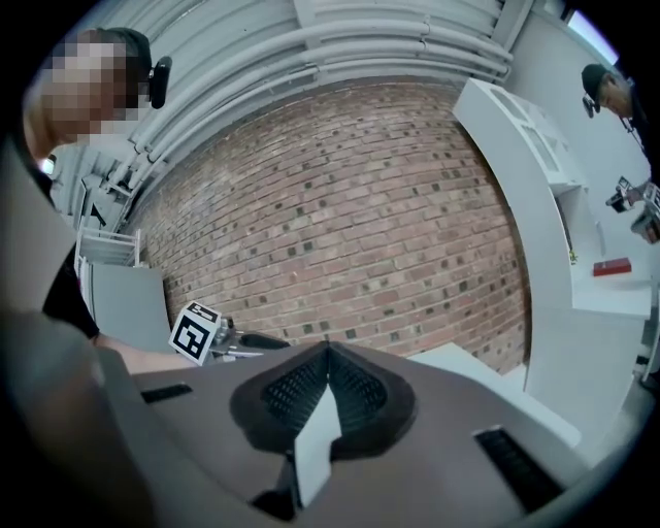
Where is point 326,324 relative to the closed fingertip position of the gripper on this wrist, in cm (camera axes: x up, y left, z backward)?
(-20.4, 1.8, -52.9)

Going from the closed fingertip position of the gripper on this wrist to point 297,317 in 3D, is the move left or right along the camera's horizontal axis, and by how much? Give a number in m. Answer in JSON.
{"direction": "left", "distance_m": 0.146}

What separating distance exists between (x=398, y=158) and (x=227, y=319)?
2.959 feet

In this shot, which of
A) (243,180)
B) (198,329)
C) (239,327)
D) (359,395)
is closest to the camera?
(359,395)

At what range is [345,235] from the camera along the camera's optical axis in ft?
2.134

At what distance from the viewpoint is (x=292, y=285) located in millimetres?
669

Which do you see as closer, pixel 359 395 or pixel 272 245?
pixel 359 395

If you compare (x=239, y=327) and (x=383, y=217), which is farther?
(x=239, y=327)

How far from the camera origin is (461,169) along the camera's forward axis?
0.595 meters

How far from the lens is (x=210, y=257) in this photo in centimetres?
75.1

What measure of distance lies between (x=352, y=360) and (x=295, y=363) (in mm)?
31

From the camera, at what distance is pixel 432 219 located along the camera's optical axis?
604 millimetres

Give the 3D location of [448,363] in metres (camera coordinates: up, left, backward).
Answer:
(-0.363, -0.422, -0.431)

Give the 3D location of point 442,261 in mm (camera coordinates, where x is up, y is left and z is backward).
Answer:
(11, -475, -585)

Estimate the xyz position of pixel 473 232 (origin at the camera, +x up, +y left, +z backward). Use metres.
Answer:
(0.147, -0.661, -0.570)

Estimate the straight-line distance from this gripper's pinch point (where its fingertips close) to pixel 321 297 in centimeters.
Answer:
54.9

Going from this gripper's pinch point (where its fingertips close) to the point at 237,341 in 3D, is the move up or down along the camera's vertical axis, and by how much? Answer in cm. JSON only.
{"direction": "down", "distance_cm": 8.1}

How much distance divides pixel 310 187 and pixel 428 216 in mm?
554

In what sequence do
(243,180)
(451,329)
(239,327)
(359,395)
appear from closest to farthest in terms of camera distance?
1. (359,395)
2. (451,329)
3. (239,327)
4. (243,180)

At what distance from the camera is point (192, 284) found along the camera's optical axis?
2.512ft

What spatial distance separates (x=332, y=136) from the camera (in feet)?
2.310

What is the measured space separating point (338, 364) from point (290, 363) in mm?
32

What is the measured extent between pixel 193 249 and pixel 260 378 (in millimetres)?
1120

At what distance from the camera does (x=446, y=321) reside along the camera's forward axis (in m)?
0.564

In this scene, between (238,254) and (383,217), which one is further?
(238,254)

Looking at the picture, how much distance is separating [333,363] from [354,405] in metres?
0.030

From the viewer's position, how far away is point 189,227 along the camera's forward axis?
80.6 centimetres
